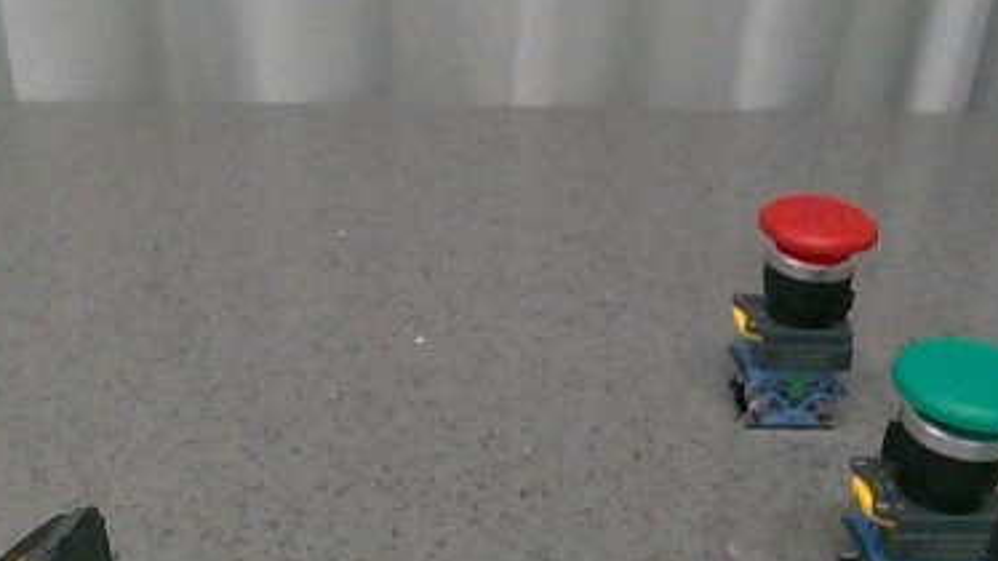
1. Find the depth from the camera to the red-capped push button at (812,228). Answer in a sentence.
The depth of the red-capped push button at (812,228) is 338 mm.
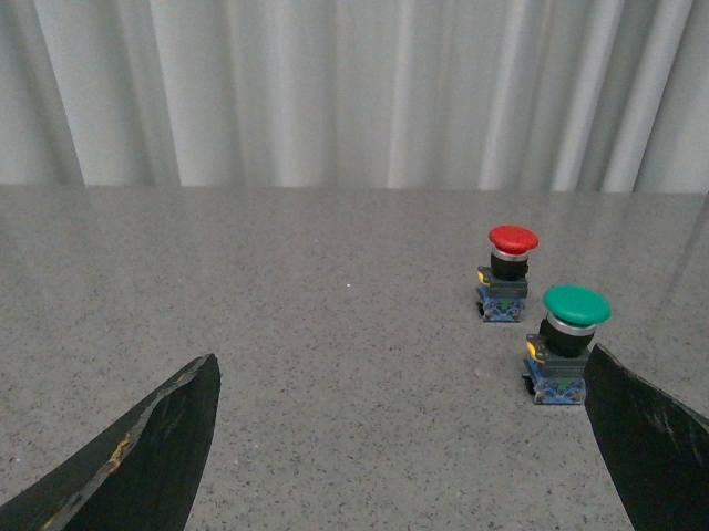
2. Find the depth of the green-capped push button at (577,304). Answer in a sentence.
The depth of the green-capped push button at (577,304) is 260 mm.
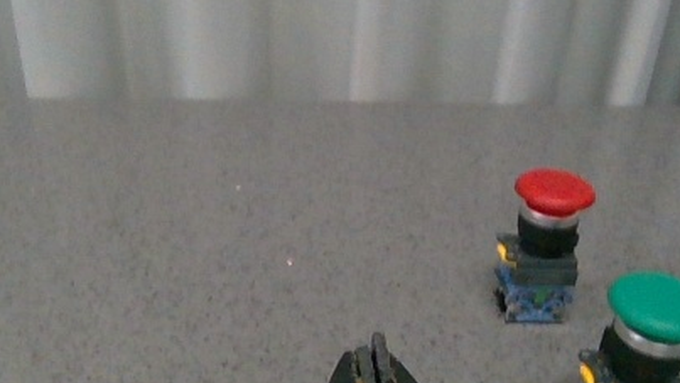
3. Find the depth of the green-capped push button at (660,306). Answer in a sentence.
The depth of the green-capped push button at (660,306) is 242 mm.
